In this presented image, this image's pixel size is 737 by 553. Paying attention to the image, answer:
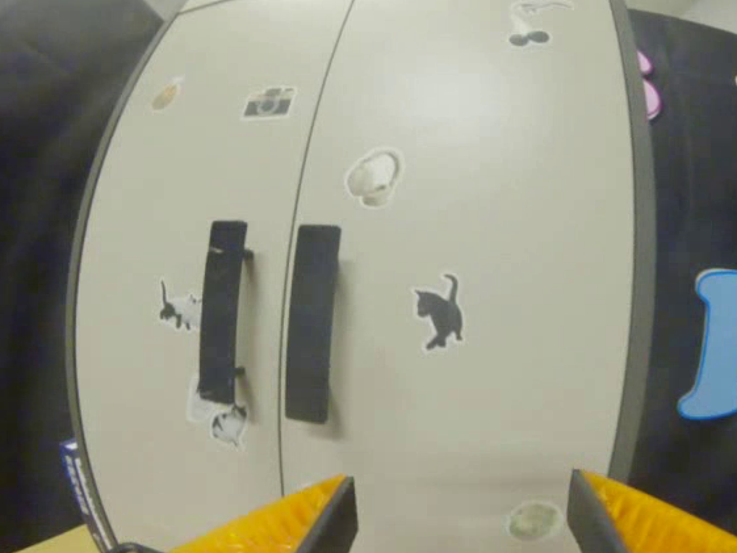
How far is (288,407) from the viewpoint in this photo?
0.28 metres

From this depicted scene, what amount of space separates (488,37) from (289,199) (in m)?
0.24

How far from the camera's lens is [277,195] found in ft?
1.14

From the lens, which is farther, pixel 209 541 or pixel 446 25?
pixel 446 25

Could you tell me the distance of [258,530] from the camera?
4.21 inches

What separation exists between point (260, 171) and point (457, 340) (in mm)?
236

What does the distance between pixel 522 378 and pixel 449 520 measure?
14.7 centimetres

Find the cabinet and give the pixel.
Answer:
(459,281)

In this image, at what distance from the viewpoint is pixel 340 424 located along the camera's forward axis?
0.996 ft

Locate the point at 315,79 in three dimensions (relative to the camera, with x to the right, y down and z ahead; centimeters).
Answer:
(-5.9, -21.1, 36.2)

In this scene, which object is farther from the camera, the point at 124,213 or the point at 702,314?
the point at 702,314

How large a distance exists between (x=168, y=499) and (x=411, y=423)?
30.1 cm

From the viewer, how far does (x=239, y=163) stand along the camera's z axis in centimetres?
37.1

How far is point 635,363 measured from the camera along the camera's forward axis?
0.825 feet

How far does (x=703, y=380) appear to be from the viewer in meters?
0.58

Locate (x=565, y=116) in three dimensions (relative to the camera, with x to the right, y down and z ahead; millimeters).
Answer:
(149, -149, 287)

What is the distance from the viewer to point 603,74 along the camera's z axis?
0.28m

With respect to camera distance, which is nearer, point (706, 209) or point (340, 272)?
point (340, 272)
